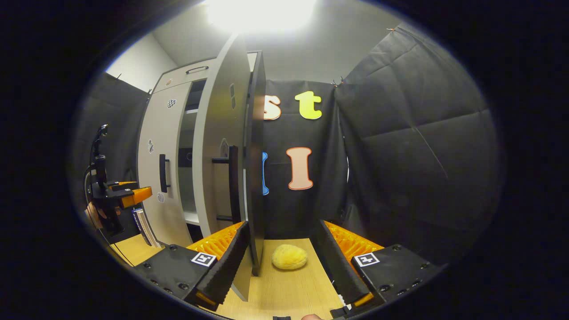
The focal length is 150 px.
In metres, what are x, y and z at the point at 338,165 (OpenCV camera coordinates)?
(0.360, 0.016, 0.910)

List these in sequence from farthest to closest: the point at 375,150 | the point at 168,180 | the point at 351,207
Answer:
1. the point at 351,207
2. the point at 375,150
3. the point at 168,180

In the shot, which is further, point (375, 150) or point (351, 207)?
point (351, 207)

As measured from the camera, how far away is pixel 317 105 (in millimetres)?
973

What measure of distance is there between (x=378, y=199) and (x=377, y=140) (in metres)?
0.33

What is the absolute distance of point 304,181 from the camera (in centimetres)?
90.5

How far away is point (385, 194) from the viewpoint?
534 mm

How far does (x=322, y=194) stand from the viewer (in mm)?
910

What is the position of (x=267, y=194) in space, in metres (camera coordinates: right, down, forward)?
(-0.112, 0.219, 0.864)

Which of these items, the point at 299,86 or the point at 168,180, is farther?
the point at 299,86

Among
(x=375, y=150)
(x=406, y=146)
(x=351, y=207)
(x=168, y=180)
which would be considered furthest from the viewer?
(x=351, y=207)

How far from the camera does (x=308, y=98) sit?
38.43 inches

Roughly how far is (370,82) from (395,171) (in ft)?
1.88

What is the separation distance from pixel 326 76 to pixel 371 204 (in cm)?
120.0

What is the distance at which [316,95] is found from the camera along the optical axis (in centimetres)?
98.2

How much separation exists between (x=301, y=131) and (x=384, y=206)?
2.367ft

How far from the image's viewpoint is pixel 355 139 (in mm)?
785

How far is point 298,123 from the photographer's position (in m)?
0.94

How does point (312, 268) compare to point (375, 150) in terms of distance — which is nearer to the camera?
point (312, 268)

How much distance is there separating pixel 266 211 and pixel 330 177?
1.604 ft

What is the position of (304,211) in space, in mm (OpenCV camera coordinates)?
(125, 358, 887)

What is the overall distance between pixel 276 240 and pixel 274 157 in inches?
23.42

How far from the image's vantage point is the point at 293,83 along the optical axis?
98.2 cm
